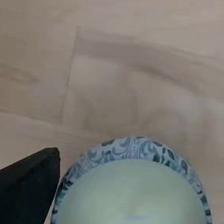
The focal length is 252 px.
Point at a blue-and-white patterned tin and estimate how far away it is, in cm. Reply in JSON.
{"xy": [129, 195], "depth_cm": 9.4}
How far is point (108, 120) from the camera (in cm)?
12.6
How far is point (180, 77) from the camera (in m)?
0.125
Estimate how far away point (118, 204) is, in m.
0.094
